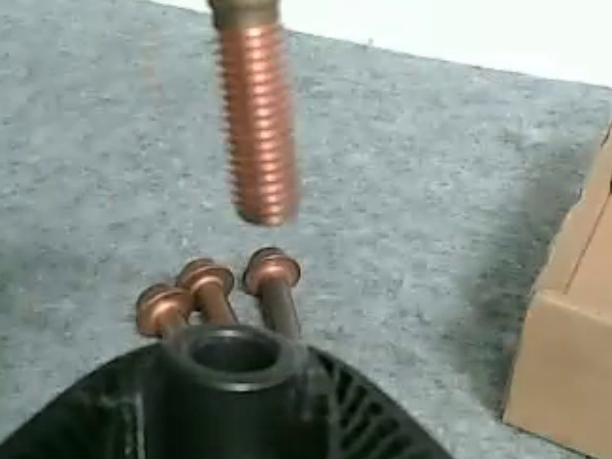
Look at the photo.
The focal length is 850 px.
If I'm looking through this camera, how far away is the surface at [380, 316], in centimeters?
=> 30.3 cm
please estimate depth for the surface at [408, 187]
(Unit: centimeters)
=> 37.2 cm
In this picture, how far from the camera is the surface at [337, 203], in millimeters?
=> 360 mm
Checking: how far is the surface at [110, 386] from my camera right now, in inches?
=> 4.2 in
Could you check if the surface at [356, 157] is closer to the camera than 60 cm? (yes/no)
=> Yes
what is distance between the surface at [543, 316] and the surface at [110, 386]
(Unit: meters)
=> 0.157 m
